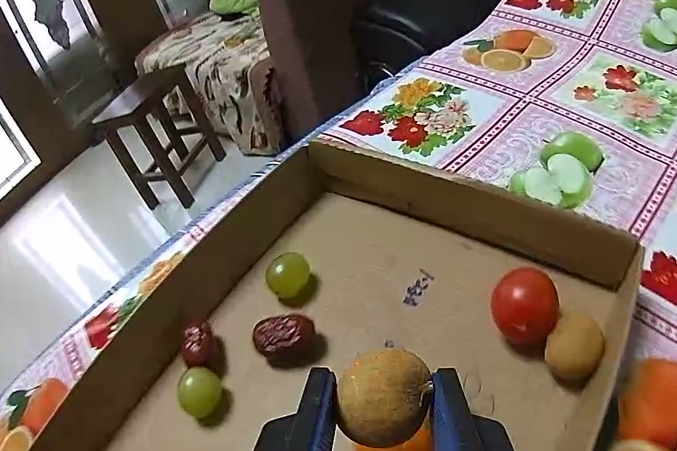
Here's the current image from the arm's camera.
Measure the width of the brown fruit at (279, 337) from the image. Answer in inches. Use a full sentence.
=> The true width of the brown fruit at (279, 337) is 0.9 inches.
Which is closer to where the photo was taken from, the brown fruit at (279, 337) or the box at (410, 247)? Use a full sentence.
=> Of the two, the brown fruit at (279, 337) and the box at (410, 247), the one nearest the camera is the brown fruit.
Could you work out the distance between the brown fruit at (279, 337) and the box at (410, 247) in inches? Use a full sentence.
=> The actual distance between the brown fruit at (279, 337) and the box at (410, 247) is close to 3.5 inches.
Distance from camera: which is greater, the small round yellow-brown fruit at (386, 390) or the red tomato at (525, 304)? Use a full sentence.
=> When the small round yellow-brown fruit at (386, 390) and the red tomato at (525, 304) are compared by camera distance, the farther is the red tomato.
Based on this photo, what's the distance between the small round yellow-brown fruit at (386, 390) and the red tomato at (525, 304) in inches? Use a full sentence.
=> The distance from the small round yellow-brown fruit at (386, 390) to the red tomato at (525, 304) is 3.8 inches.
